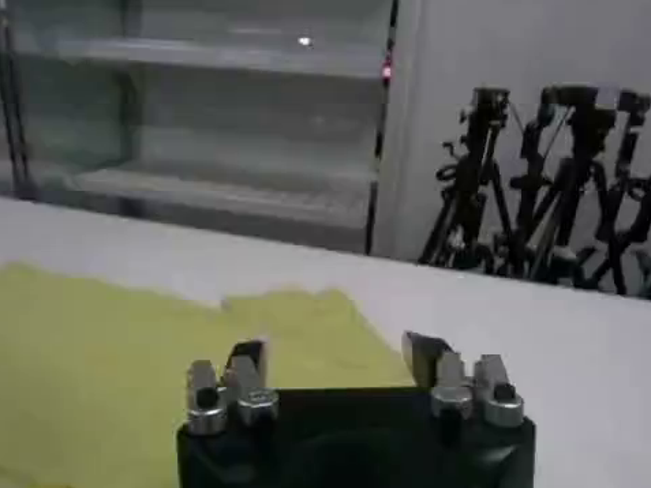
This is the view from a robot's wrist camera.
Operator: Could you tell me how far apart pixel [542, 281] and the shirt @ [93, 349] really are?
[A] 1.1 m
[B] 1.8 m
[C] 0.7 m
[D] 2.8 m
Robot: [A] 1.1 m
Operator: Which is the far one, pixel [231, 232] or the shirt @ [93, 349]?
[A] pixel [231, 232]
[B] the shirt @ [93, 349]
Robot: [A] pixel [231, 232]
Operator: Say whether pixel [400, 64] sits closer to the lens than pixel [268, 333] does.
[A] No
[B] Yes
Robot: [A] No
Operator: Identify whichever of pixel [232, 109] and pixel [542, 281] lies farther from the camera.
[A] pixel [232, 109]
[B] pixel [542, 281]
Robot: [A] pixel [232, 109]
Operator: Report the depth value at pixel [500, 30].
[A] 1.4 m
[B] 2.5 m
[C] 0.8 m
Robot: [A] 1.4 m
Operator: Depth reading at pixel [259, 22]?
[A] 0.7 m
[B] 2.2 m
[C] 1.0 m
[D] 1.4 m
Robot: [D] 1.4 m
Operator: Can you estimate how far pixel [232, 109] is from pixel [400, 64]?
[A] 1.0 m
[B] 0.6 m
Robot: [B] 0.6 m
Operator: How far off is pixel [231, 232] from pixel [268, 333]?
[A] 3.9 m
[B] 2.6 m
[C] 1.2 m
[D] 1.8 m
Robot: [C] 1.2 m
